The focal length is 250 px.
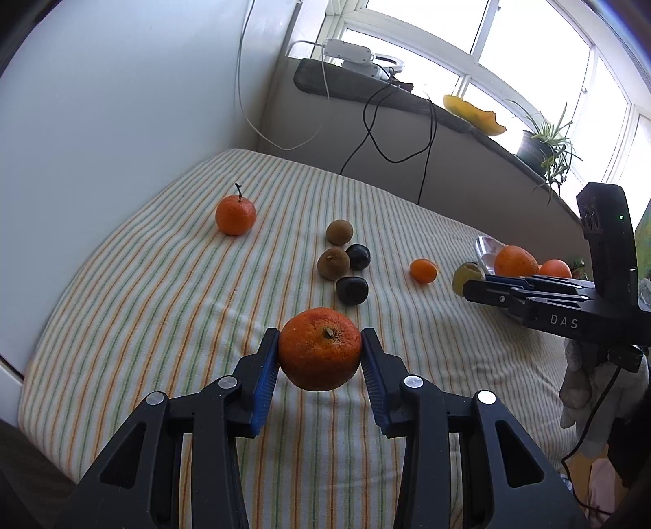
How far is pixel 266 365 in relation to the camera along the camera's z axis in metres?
0.089

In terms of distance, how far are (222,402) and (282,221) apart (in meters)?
0.204

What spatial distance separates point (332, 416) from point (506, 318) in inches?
9.90

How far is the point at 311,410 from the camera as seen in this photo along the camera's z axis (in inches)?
4.78

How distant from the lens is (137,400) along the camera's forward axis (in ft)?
0.304

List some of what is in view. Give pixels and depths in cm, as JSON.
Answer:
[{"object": "stemmed mandarin", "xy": [236, 215], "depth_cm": 20.0}, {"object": "striped tablecloth", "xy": [162, 285], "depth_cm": 15.0}, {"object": "rough orange mandarin", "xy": [320, 353], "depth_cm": 9.4}]

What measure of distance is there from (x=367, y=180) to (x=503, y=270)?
1.285ft

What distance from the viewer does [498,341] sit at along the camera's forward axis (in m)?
0.202

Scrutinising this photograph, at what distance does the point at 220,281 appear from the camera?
0.170 meters

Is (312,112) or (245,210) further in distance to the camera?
(312,112)

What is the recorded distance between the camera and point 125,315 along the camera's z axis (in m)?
0.123

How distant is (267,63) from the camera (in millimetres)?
356

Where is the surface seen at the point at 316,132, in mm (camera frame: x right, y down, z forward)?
(-9, -308, 496)

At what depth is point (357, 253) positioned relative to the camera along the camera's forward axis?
220 mm

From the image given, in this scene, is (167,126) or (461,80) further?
(461,80)

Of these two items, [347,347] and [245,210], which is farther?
[245,210]

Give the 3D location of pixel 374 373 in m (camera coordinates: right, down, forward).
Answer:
(0.020, 0.038, 0.086)

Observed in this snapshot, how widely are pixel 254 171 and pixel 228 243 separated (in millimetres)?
159
